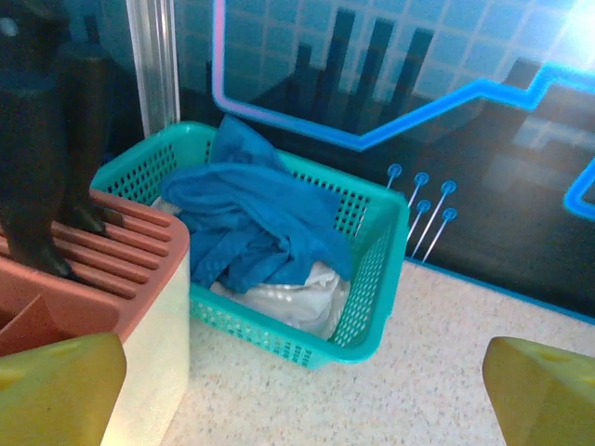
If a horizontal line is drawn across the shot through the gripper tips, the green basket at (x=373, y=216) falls above it.
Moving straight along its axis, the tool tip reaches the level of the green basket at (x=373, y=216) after 369mm.
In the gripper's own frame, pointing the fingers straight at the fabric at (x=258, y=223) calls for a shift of 49mm to the left and 108mm down.
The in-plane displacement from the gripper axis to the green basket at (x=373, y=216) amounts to 93mm to the right and 139mm down.
